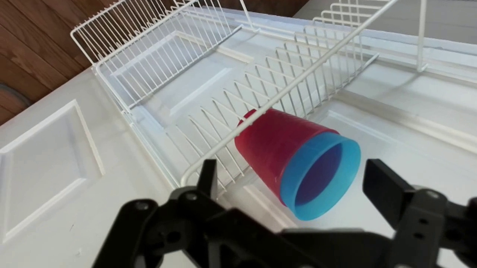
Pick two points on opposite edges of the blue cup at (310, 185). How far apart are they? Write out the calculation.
True size ≈ 6.8 cm
Edges: (292, 212), (345, 137)
Size in the image = √((345 − 292)² + (212 − 137)²) = 92 px
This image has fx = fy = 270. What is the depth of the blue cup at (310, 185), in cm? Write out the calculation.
Depth = focal length × true size ÷ size in the image = 270 × 6.8 ÷ 92 = 20.0 cm
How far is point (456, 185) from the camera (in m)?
0.229
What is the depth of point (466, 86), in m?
0.285
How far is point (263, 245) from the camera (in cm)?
8.0
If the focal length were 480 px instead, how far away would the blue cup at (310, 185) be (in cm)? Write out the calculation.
Depth = focal length × true size ÷ size in the image = 480 × 6.8 ÷ 92 = 35.5 cm
